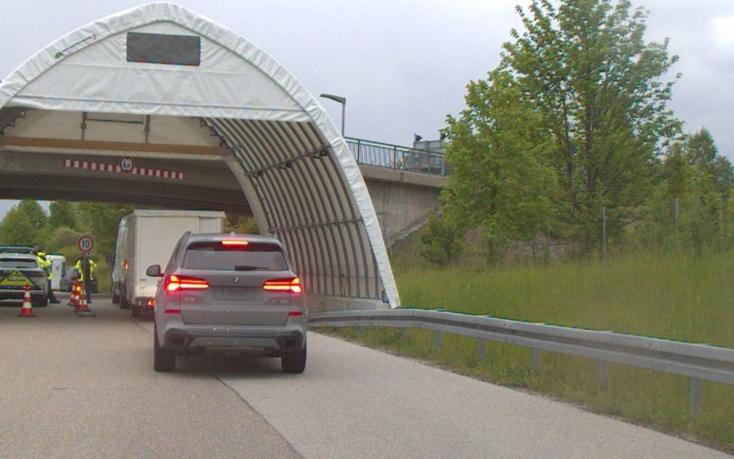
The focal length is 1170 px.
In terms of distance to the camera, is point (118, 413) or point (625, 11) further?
point (625, 11)

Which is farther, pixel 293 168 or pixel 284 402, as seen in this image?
pixel 293 168

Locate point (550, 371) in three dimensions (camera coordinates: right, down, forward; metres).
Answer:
(2.41, 1.79, 15.70)

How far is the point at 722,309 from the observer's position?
53.2ft

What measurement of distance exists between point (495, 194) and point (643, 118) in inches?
325

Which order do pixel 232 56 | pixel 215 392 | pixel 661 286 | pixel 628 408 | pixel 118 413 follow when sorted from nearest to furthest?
1. pixel 118 413
2. pixel 628 408
3. pixel 215 392
4. pixel 661 286
5. pixel 232 56

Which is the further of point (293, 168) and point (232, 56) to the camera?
point (293, 168)

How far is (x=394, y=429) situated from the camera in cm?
1026

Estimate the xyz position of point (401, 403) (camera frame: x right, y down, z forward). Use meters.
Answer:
(0.35, 1.70, 12.01)

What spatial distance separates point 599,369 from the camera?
13548mm

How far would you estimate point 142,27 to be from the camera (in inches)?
981

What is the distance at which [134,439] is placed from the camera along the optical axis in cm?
926

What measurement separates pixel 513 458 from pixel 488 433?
4.03ft

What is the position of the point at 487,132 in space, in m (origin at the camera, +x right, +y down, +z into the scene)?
(3.78, -2.92, 37.27)

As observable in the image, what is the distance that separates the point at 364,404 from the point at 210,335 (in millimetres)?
2944

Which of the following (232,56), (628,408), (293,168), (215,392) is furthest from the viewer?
(293,168)

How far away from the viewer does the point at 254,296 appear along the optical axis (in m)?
14.3

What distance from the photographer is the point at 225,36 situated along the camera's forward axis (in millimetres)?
25470

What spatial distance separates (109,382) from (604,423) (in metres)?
5.74

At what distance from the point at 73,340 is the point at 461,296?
737 centimetres

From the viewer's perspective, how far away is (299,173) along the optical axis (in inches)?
1221

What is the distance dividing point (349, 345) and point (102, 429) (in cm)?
1056

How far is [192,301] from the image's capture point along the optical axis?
14157mm
